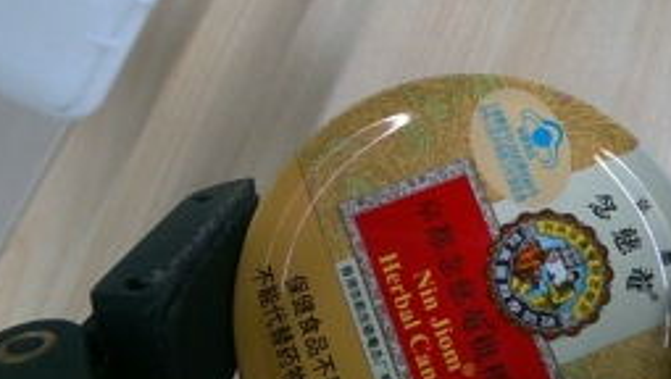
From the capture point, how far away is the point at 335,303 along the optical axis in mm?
75

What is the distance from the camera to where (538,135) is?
0.075 m

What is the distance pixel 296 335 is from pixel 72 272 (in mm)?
99

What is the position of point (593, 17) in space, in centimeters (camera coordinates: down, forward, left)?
(-4.8, 15.0, -7.2)

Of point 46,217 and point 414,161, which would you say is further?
point 46,217

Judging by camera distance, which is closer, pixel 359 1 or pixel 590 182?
pixel 590 182

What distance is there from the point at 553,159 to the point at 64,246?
0.129 metres

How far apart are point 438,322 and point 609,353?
0.87 inches

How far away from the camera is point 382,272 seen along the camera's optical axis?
7.5 centimetres

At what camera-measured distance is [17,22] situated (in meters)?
0.099

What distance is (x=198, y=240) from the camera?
7.9 centimetres

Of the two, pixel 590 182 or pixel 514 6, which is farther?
pixel 514 6

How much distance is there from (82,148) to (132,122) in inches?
0.57

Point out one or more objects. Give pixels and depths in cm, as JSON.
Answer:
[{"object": "round candy tin", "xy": [477, 290], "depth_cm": 7.3}]

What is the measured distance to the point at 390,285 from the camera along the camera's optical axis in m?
0.075

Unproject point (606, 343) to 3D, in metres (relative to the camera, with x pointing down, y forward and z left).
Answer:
(0.020, 0.069, -0.035)

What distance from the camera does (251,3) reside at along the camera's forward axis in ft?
0.540

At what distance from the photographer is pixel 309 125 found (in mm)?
154
